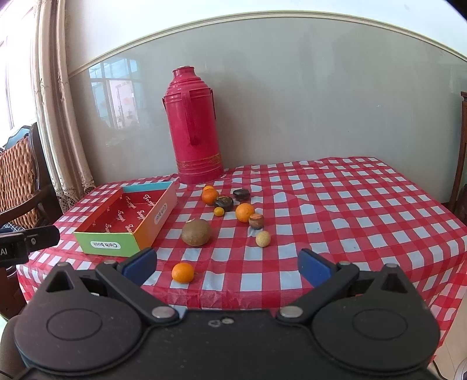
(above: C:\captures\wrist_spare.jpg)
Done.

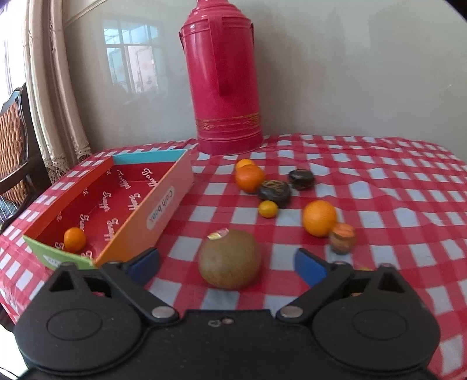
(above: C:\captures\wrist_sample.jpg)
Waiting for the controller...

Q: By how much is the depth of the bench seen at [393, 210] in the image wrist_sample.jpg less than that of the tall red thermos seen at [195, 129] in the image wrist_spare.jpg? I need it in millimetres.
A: 362 mm
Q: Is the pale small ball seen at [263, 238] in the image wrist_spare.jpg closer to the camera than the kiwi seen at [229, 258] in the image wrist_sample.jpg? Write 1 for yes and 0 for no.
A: 0
